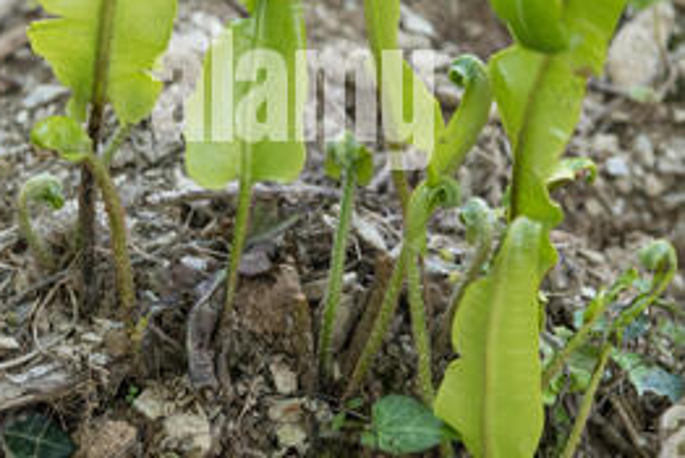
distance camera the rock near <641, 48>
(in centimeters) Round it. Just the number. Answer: 66
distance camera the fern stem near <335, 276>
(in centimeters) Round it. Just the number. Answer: 51
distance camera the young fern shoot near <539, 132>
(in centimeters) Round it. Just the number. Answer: 46
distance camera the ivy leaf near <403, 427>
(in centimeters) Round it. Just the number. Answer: 49
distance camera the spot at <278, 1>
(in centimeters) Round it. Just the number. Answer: 48
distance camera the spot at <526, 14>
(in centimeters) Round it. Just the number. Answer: 43
